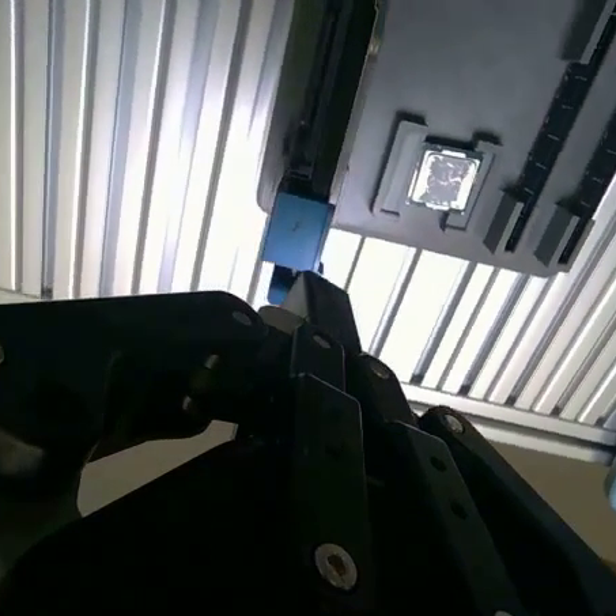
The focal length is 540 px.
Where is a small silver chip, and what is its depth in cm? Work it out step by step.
Position in the image: (443, 177)
Opposite edges: (434, 208), (454, 150)
Size in pixels = √((454 - 434)² + (208 - 150)²) = 61 px
Physical size ≈ 3.4 cm
Distance = focal length × physical size / size in pixels = 540 × 3.4 / 61 = 30.1 cm
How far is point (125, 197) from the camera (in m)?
0.342
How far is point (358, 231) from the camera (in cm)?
34.2
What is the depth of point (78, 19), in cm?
29.1
